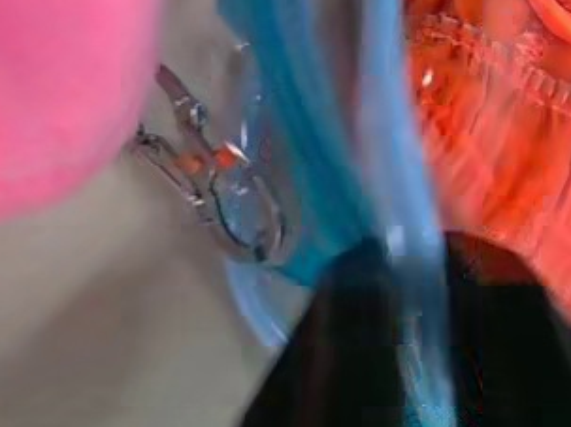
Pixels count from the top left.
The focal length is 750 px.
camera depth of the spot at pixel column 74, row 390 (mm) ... 111
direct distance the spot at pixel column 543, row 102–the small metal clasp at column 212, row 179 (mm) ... 57
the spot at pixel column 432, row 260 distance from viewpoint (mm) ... 87
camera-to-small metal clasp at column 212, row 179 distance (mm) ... 113
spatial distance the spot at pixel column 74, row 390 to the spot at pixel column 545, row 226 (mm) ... 79
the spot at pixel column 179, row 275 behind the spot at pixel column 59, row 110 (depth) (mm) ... 41
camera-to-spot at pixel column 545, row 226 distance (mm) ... 123
